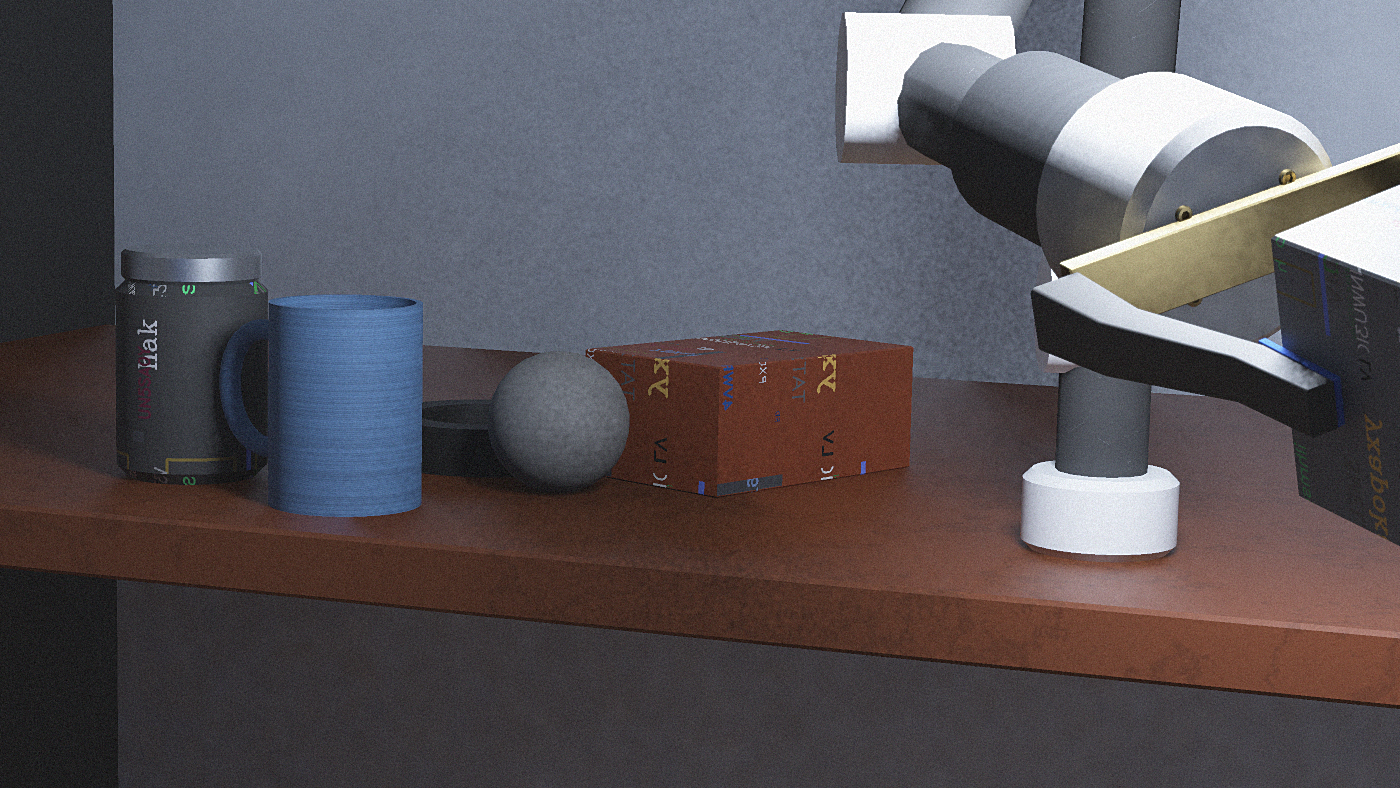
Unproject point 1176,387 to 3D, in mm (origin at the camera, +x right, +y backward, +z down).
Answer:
(122, -684, -2)

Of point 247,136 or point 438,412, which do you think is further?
point 247,136

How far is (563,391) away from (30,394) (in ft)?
1.537

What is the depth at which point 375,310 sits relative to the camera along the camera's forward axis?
1204 mm

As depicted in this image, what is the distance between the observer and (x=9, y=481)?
1285 mm

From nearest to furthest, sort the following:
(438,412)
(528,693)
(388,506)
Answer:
(388,506)
(438,412)
(528,693)

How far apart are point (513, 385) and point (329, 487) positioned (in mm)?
107

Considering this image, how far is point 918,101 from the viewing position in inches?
34.61

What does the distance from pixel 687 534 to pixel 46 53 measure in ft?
2.831

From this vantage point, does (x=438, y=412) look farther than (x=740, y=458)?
Yes

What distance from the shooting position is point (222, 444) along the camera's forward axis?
4.212 ft

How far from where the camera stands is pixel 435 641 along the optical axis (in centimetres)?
192.2

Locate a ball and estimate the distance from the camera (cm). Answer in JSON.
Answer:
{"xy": [558, 422], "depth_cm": 125.1}

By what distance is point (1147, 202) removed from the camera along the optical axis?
734mm

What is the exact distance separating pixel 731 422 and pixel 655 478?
53 millimetres

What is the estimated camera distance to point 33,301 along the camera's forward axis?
6.122ft

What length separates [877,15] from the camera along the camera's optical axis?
2.971ft

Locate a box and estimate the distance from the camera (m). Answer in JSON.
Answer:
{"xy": [760, 410], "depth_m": 1.298}

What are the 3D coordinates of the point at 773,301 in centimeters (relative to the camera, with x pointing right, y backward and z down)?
(5.0, -180.6, -6.3)
